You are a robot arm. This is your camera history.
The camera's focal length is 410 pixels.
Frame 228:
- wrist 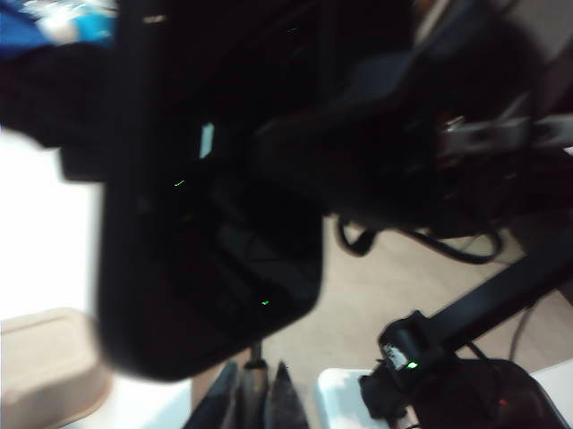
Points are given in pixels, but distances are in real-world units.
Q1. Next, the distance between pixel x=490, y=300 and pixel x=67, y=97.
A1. 754 mm

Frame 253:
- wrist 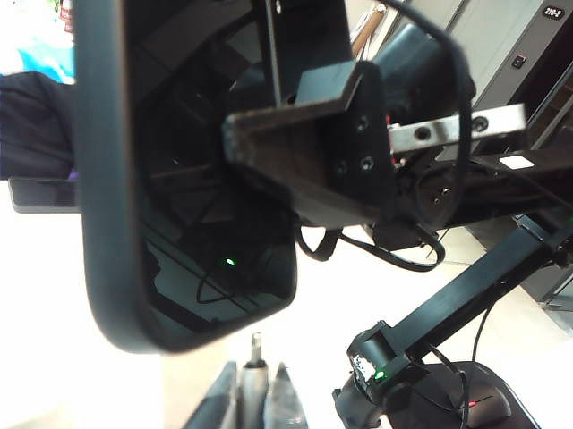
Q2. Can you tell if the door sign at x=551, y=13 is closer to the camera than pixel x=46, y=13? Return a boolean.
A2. false

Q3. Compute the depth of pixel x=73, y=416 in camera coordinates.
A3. 415 mm

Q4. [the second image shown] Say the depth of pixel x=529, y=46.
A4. 4088 mm

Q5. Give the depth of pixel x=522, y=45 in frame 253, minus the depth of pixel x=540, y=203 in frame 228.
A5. 3842 mm

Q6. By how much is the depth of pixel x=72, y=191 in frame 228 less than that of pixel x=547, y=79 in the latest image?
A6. 3489 mm

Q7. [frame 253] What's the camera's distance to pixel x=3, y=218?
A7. 595 mm

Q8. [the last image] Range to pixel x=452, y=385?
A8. 483 mm

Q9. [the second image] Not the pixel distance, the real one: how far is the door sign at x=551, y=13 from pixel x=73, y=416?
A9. 4945 mm

